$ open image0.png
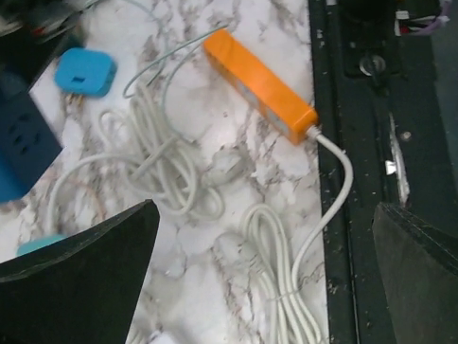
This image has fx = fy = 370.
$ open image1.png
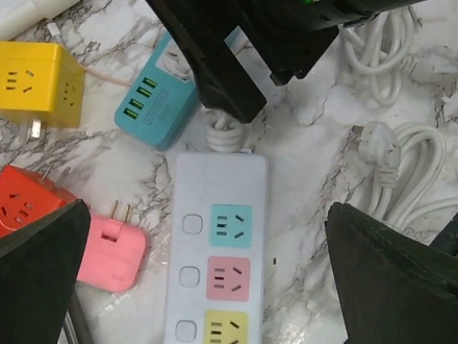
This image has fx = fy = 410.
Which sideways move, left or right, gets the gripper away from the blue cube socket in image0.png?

Right.

